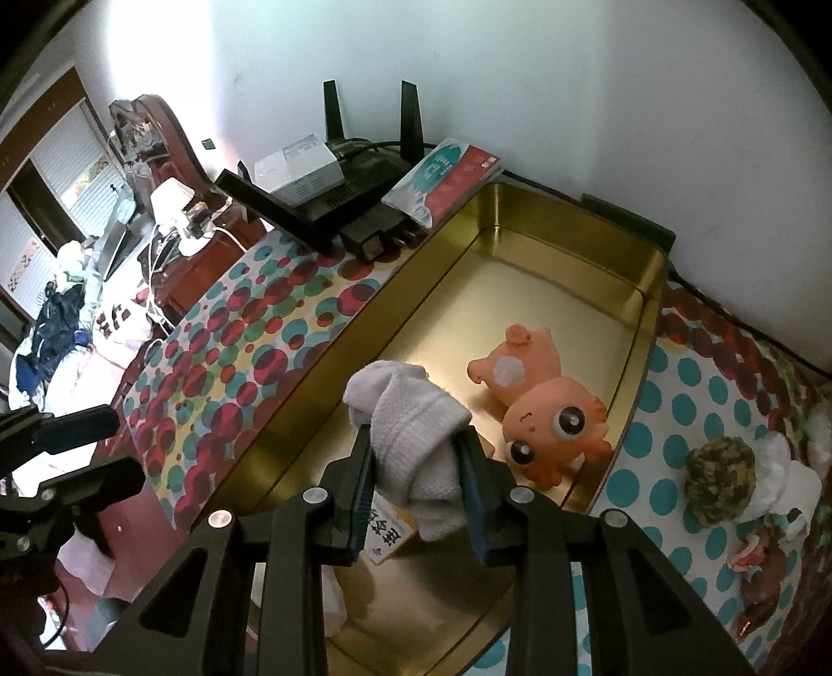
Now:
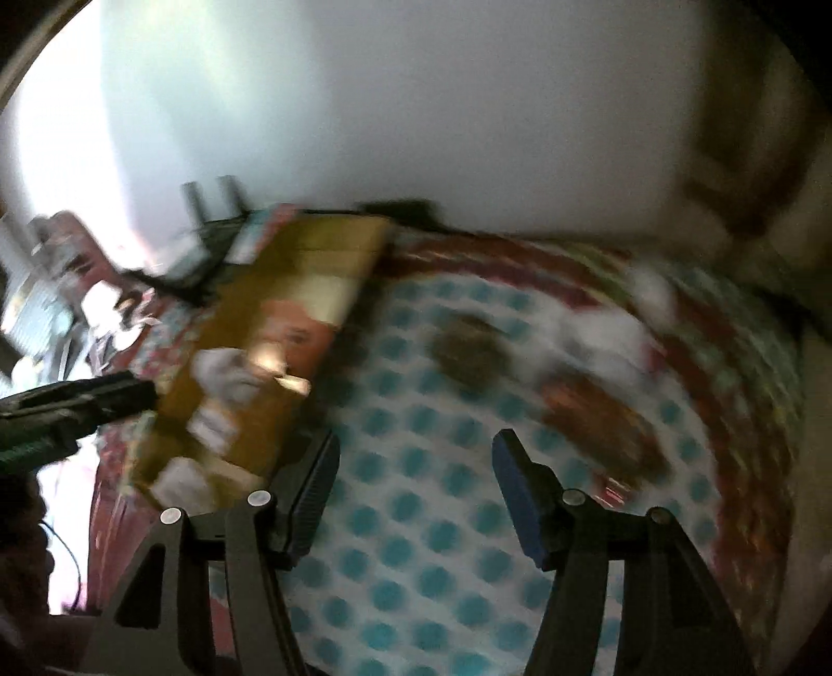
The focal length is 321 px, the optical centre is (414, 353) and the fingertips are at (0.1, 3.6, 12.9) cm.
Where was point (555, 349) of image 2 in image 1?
[775, 499]
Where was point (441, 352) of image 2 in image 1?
[701, 472]
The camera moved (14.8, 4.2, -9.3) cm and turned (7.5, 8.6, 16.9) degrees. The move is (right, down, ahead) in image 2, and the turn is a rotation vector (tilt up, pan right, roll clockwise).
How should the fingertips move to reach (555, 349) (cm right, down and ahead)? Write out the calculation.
In image 1: (775, 499)
Lens distortion: too large to triangulate
Depth ≈ 20.9 cm
Right of the camera ≈ 9.8 cm
Down from the camera ≈ -0.3 cm
From the fingertips = (right, down, depth) − fingertips = (9.8, -0.3, 20.9) − (0.1, 3.6, 12.9) = (9.7, -3.9, 8.0) cm
Would closing now pinch that exact spot? no
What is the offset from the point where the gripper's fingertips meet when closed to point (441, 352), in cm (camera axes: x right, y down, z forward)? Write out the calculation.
In image 1: (701, 472)
Lens distortion: too large to triangulate
Depth ≈ 21.9 cm
Right of the camera = (x − centre x) × depth / focal length = (441 − 414) × 21.9 / 321 = 1.8 cm
Down from the camera = (y − centre y) × depth / focal length = (352 − 353) × 21.9 / 321 = -0.1 cm
From the fingertips = (right, down, depth) − fingertips = (1.8, -0.1, 21.9) − (0.1, 3.6, 12.9) = (1.7, -3.7, 9.0) cm
Would closing now pinch that exact spot? no
